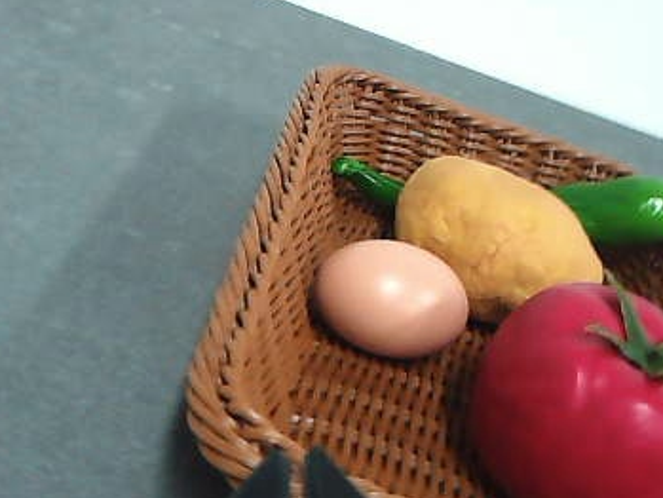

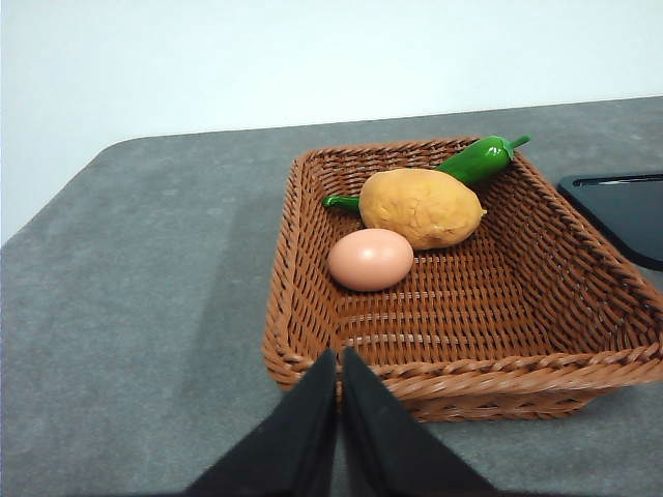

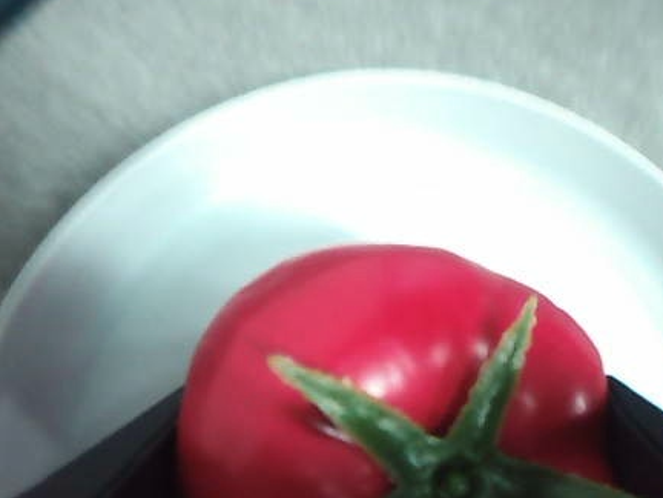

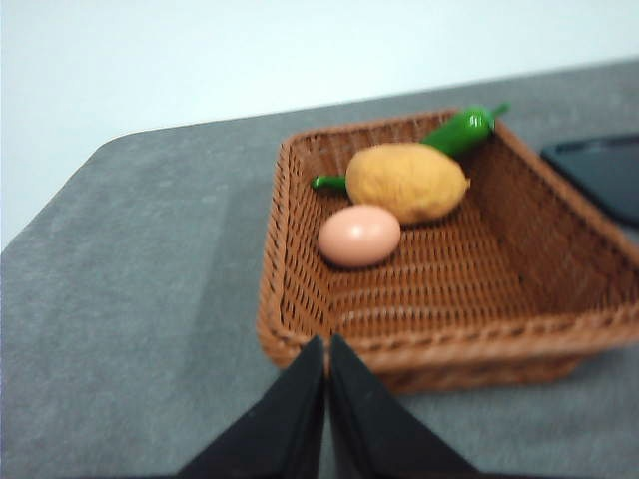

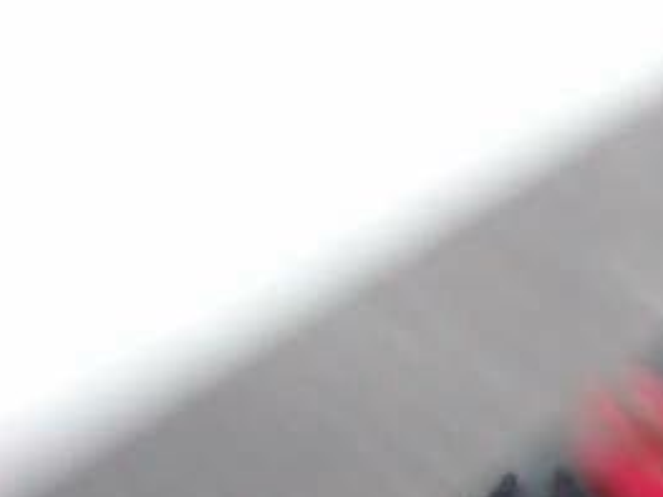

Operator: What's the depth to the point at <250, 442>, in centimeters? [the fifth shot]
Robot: 73.3 cm
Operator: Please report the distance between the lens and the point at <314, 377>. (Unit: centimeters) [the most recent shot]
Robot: 77.6 cm
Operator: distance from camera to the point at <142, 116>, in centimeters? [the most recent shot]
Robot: 75.9 cm
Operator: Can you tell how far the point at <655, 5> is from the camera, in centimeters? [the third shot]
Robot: 21.8 cm
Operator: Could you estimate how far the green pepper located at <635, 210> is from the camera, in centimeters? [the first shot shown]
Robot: 40.0 cm
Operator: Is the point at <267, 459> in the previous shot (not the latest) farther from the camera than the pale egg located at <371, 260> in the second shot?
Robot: no
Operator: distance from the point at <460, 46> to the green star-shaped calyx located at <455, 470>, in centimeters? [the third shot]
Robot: 14.5 cm
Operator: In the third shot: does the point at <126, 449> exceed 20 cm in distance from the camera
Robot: no
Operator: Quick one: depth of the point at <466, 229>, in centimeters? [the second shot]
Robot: 34.6 cm
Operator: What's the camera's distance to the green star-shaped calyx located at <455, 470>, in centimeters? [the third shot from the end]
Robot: 9.4 cm
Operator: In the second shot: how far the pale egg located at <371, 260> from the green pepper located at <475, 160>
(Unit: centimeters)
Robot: 14.4 cm
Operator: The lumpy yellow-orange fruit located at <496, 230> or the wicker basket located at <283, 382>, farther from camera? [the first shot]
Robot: the lumpy yellow-orange fruit
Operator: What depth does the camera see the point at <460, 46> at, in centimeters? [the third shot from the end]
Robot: 20.5 cm
